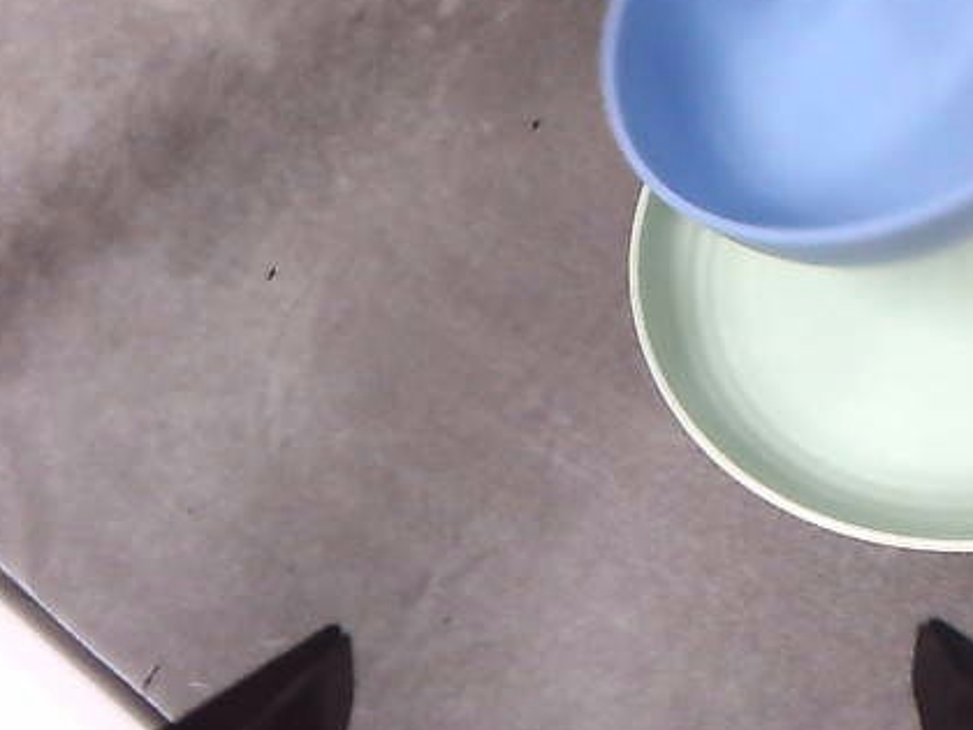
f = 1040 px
Query: Align with the blue bowl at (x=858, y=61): left or right?
Result: Right.
Query: How far forward is the blue bowl, measured from the fingertips along where the gripper points, in cm?
Result: Approximately 18.4 centimetres.
Query: In the gripper's frame of reference, is the blue bowl up or down from the jaws' axis, and how much, in cm?
Result: Up by 5.7 centimetres.
